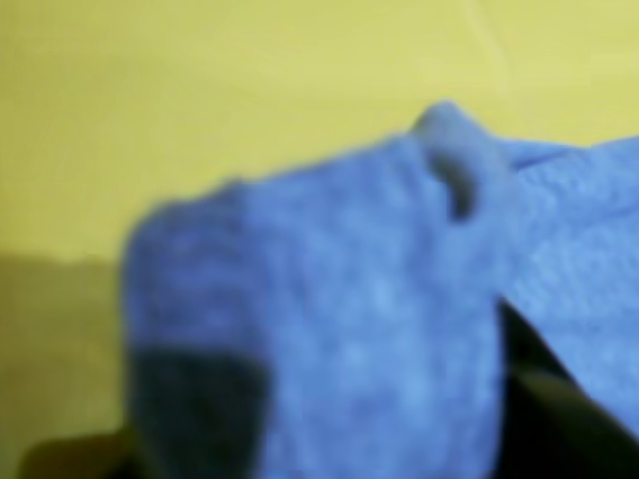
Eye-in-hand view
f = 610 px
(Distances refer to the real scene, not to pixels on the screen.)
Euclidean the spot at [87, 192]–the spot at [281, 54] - 9.4 centimeters
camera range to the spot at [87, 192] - 21.6 centimeters
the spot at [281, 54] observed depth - 25.5 centimeters
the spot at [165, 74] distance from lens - 24.0 centimeters
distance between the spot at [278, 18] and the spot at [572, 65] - 13.7 centimeters
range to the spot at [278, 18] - 26.1 centimeters
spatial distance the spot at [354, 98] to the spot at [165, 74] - 7.2 centimeters
